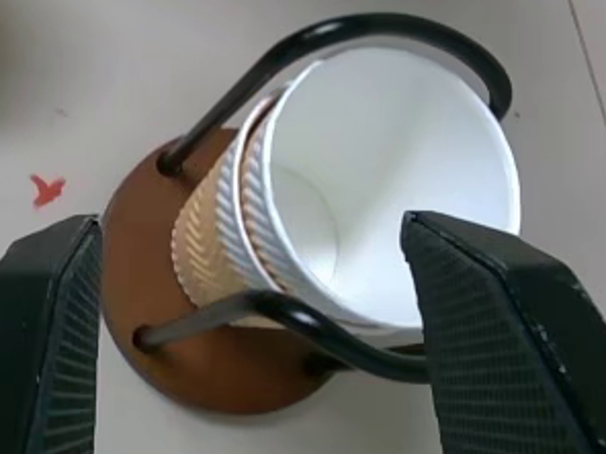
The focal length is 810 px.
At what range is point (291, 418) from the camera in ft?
1.016

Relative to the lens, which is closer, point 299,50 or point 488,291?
point 488,291

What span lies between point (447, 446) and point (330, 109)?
5.86 inches

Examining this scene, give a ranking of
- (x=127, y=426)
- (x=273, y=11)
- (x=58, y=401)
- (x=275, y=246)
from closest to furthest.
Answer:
(x=58, y=401)
(x=275, y=246)
(x=127, y=426)
(x=273, y=11)

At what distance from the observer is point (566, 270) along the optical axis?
0.085 metres

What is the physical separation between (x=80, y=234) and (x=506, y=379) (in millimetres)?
47

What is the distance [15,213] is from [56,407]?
228 millimetres

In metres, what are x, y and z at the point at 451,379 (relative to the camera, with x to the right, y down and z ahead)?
(0.016, 0.017, 0.095)

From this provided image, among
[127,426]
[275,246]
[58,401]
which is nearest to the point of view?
[58,401]

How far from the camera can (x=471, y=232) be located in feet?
0.331

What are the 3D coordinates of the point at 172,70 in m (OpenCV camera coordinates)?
(-0.052, -0.063, 0.318)

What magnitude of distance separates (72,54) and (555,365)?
0.263 m

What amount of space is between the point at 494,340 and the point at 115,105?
24.6 cm

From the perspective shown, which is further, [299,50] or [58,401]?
[299,50]

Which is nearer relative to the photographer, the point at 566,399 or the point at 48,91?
the point at 566,399

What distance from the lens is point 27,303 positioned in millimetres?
74

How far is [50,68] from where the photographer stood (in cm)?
29.5

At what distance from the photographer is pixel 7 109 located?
285 millimetres

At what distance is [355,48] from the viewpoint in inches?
8.08

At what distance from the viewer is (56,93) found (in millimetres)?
295

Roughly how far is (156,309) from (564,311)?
0.222 meters

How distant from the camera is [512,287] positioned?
0.082 m

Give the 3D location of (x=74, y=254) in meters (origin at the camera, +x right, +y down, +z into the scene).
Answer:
(-0.024, 0.003, 0.084)
